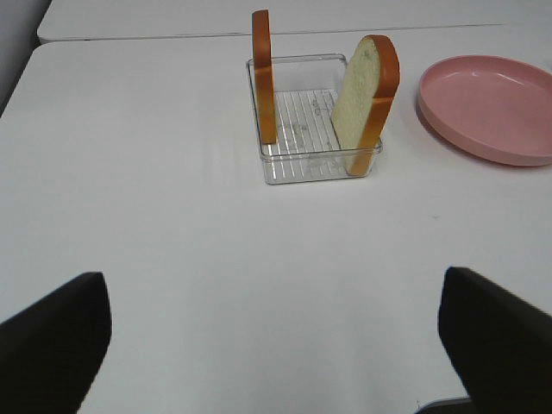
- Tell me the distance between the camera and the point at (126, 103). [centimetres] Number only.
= 56.7
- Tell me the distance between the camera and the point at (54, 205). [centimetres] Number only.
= 44.9
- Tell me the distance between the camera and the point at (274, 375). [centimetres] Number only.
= 33.9
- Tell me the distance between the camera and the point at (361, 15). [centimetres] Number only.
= 74.4
